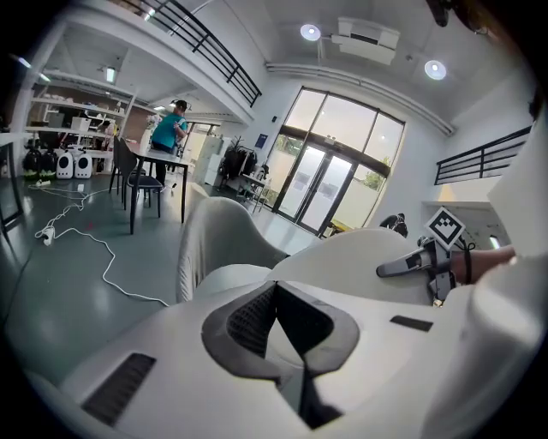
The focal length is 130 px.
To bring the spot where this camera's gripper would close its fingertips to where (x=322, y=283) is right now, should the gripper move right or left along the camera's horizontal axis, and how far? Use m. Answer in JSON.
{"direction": "right", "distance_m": 0.094}

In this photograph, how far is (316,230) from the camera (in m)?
3.665

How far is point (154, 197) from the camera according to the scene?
1575 millimetres

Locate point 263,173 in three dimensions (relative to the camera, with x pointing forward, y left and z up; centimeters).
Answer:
(353.8, 29.5, 129.1)

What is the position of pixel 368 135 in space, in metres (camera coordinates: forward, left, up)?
(2.834, -2.715, 2.388)

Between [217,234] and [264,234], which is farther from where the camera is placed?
[264,234]

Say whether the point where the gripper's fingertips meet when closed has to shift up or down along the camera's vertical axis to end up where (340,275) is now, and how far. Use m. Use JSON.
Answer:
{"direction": "down", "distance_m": 0.063}

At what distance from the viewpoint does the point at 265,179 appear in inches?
155.71

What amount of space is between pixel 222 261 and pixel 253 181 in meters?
2.847

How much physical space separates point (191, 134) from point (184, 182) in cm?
578.6

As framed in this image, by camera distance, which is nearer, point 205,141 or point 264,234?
point 264,234

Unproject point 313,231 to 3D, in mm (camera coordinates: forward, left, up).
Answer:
(3686, -1174, -373)

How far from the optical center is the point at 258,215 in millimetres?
3112

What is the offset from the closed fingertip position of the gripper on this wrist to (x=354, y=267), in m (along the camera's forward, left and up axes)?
(0.121, -0.158, -0.047)

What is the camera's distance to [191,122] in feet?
15.732

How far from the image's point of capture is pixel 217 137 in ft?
11.972

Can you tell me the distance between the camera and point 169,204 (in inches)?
64.91

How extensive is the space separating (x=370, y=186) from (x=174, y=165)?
4179mm

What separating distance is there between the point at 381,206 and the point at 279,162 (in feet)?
10.328

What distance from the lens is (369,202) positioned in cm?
309.0

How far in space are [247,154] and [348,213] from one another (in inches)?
132.24

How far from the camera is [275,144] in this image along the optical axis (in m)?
3.784

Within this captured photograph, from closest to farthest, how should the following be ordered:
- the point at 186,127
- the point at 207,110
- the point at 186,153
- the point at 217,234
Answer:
the point at 217,234 → the point at 186,127 → the point at 207,110 → the point at 186,153

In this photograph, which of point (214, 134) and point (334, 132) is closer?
point (334, 132)

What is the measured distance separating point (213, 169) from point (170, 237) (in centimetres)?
332.7

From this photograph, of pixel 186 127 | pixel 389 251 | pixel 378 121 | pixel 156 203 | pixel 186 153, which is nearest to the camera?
pixel 389 251

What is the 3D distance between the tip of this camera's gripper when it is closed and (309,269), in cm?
18.1
